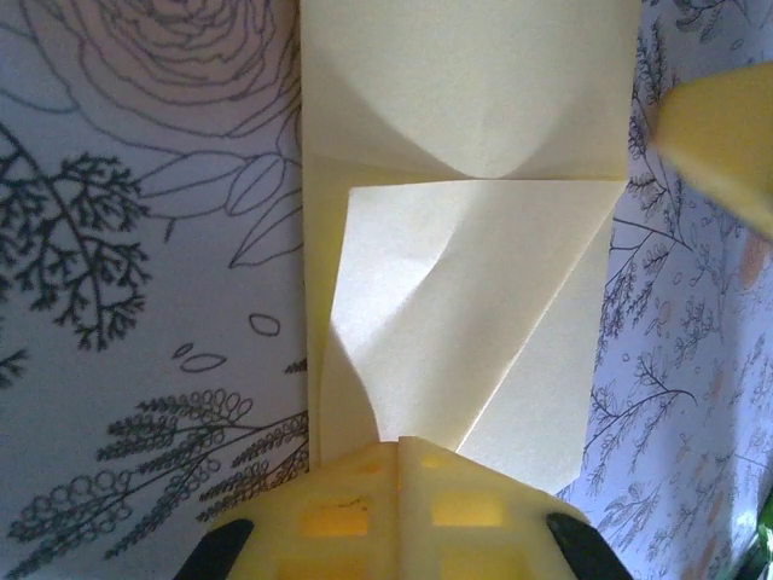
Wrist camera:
**which way to nudge the arm for the paper seen at [471, 242], left or right**
right

**How much farther forward along the gripper's axis is the paper seen at [471, 242] than the fingertips in m?**
0.021 m

